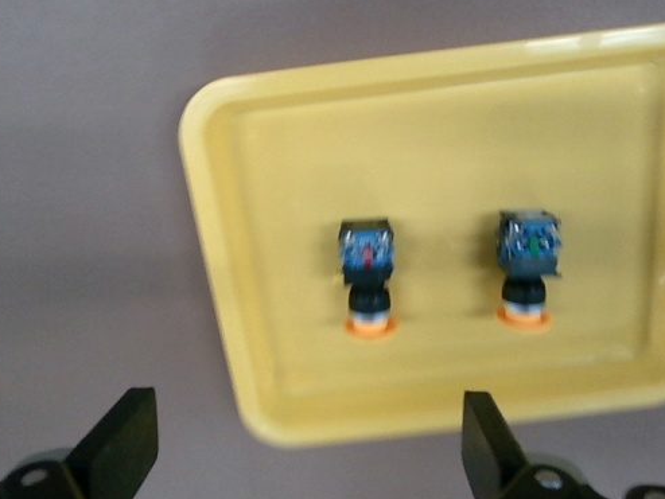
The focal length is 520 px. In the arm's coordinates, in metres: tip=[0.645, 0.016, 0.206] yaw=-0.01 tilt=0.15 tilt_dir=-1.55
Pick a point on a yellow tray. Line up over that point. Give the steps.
Yellow tray: pixel (595, 127)
Going straight down, the gripper lands at: (329, 222)
Offset right in the image ≈ 0.177 m
Offset up in the image ≈ 0.063 m
Image right, in the arm's axes = (cos(yaw), sin(yaw)) = (cos(-0.01), sin(-0.01)) = (1.000, -0.010)
Image up, in the arm's axes = (-sin(yaw), cos(yaw)) = (0.010, 1.000)
Move = offset right × image right + offset up × image up = 0.177 × (1.000, -0.010) + 0.063 × (0.010, 1.000) = (0.178, 0.061) m
New position = tip + move = (0.645, 0.016) + (0.178, 0.061) = (0.823, 0.077) m
Length of the move = √(0.178² + 0.061²) = 0.188 m
Lined up to begin with (within 0.02 m)? 0.188 ≥ 0.02, so no
